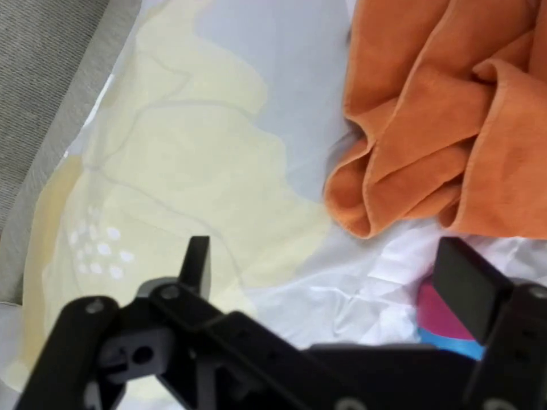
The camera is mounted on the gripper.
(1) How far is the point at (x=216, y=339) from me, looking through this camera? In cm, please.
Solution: 8.8
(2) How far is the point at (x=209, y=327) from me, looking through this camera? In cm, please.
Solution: 9.2
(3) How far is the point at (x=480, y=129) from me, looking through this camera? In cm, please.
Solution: 43.5
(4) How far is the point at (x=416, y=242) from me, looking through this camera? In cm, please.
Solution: 49.2
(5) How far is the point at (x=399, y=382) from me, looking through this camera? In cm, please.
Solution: 8.7
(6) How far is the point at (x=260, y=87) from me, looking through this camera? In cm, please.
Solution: 36.2
